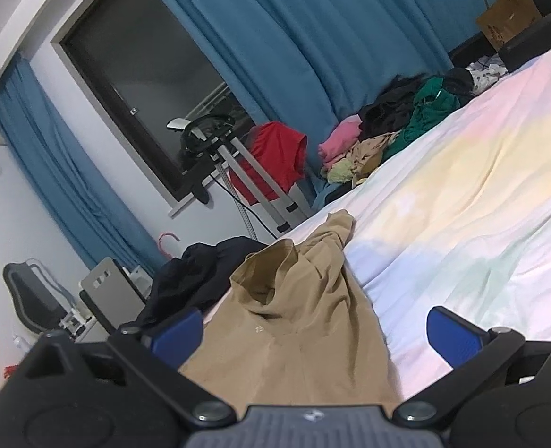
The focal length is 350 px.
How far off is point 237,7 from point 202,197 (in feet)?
3.595

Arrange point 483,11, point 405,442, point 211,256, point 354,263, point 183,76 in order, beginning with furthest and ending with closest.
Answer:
point 183,76 → point 483,11 → point 211,256 → point 354,263 → point 405,442

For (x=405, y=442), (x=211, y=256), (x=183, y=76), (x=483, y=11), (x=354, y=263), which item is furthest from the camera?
(x=183, y=76)

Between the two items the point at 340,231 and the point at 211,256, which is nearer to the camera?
the point at 340,231

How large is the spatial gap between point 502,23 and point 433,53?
38.5cm

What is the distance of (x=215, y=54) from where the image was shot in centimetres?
161.9

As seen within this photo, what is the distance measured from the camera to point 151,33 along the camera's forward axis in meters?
1.828

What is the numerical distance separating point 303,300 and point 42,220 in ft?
7.261

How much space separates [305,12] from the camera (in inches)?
58.47

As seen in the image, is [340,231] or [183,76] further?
[183,76]

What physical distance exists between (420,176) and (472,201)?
132 millimetres

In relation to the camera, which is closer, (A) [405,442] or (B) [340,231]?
(A) [405,442]

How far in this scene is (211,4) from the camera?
1.544 metres

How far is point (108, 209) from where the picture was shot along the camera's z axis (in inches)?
82.29

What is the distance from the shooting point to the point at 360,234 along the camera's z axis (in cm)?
52.3

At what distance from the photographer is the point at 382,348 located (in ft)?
1.049

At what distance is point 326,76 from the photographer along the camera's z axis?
1546 mm

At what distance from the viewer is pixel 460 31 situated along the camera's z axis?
1330 millimetres

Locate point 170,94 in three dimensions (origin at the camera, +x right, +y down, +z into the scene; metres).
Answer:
(-0.648, -0.772, 1.955)

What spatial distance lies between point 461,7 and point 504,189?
1467 mm

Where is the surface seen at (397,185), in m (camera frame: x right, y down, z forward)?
(0.209, -0.067, 0.577)

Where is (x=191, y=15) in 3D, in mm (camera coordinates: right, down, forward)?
(-473, -1099, 1599)

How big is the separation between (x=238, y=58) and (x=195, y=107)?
0.465 m
